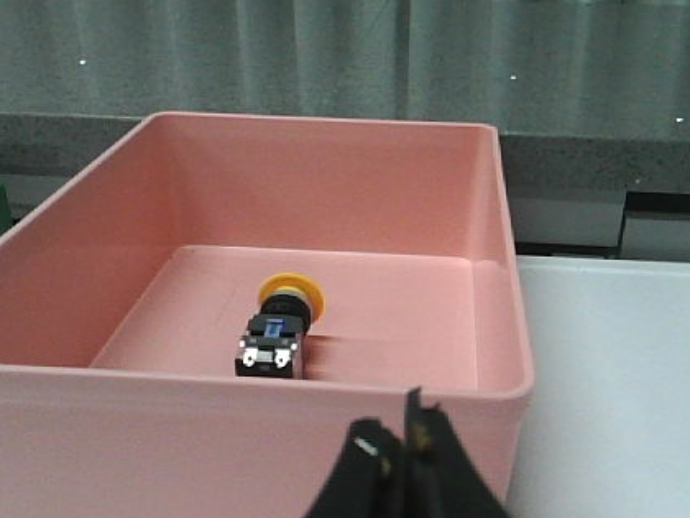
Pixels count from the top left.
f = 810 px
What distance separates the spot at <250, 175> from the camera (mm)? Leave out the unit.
574
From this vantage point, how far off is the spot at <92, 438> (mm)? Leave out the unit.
299
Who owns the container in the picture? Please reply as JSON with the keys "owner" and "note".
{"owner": null, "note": "The photo doesn't show who owns the container, so I can't tell."}
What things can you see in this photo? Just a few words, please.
Bin, push button, dark gripper, pale tabletop
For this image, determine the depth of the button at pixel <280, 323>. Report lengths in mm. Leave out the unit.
428
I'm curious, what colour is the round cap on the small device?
The round cap is yellow.
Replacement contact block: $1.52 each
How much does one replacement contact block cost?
One replacement contact block costs $1.52.
